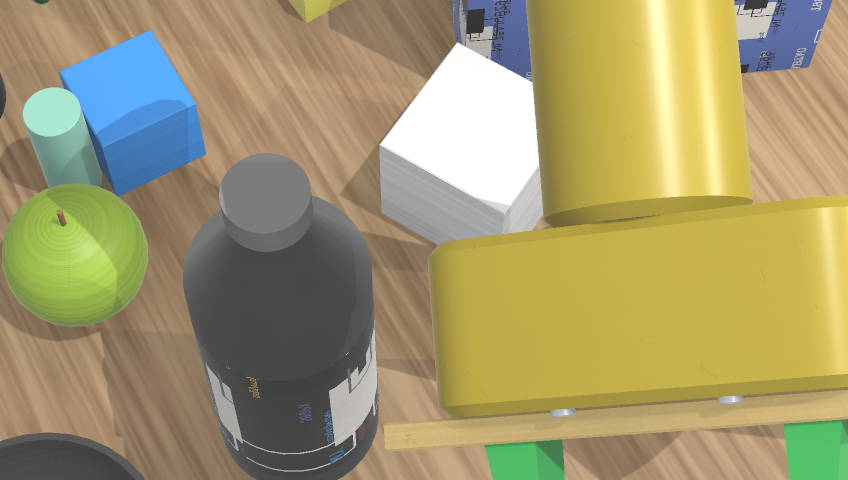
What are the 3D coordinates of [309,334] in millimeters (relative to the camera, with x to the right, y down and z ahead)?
(-39, 33, 612)

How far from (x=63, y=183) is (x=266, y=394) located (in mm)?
188

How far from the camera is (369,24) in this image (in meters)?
0.84

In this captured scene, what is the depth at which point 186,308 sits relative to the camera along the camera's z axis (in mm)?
772

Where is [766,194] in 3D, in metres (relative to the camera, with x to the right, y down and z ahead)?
(0.154, -0.021, 0.799)

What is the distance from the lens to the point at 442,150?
73.8cm

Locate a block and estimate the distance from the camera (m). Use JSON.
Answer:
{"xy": [464, 154], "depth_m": 0.737}

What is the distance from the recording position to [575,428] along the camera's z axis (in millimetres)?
357

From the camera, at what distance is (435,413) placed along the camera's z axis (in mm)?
749

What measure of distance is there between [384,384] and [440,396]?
393 millimetres

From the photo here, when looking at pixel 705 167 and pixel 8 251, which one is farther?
pixel 8 251

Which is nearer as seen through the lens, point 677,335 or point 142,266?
point 677,335

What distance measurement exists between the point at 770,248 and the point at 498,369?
0.06 m

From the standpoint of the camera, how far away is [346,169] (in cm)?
80.4

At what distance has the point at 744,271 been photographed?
0.34 meters

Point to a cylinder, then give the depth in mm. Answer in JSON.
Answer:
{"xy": [61, 138], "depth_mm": 747}

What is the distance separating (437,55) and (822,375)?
0.52 metres

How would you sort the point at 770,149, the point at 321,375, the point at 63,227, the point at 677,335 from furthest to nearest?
the point at 770,149 → the point at 63,227 → the point at 321,375 → the point at 677,335

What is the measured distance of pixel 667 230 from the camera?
1.125ft
